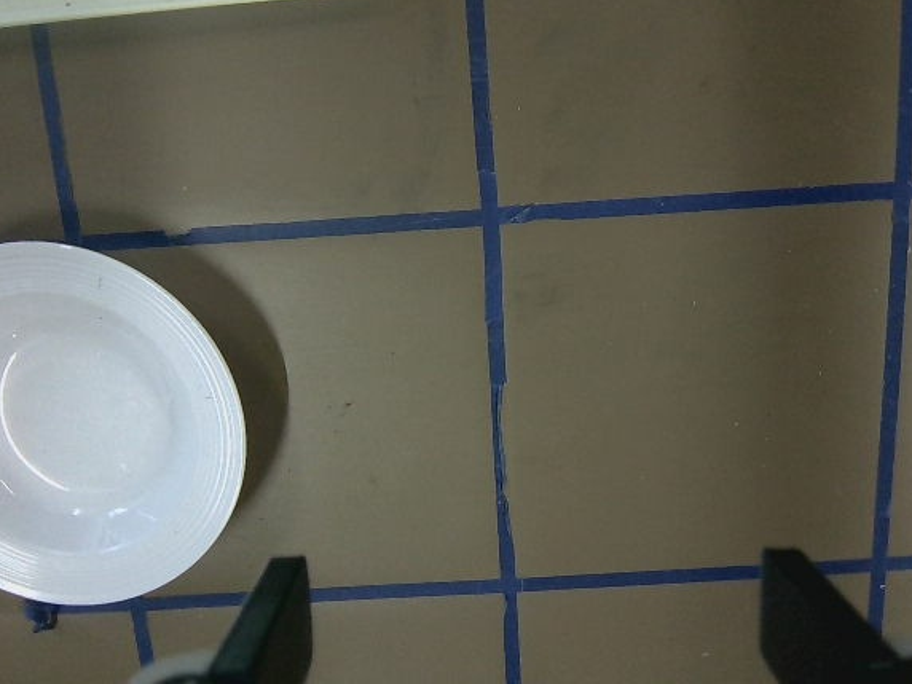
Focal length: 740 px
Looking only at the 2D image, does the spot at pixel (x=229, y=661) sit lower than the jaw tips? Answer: Yes.
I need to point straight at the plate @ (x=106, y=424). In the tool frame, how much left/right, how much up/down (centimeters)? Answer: Go 24.1 cm to the left and 5.2 cm down.
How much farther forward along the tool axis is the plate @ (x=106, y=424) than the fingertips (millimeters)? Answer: Estimated 294 mm.
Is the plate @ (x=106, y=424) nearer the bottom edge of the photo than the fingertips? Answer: No.
